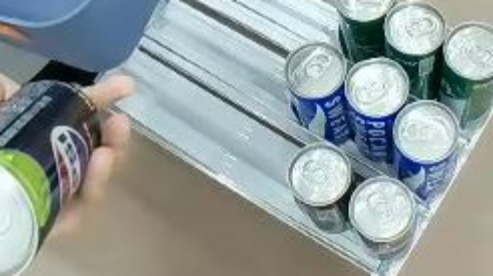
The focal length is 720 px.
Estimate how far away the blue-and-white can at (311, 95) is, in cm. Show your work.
Actual size ≈ 4.4 cm
Endpoints: (290, 97), (344, 92)
Size in pixels = √((344 − 290)² + (97 − 92)²) = 54 px
Distance = focal length × actual size / size in pixels = 720 × 4.4 / 54 = 58.7 cm
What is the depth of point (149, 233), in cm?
69.3
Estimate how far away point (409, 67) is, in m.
0.598
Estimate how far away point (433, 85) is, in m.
0.645
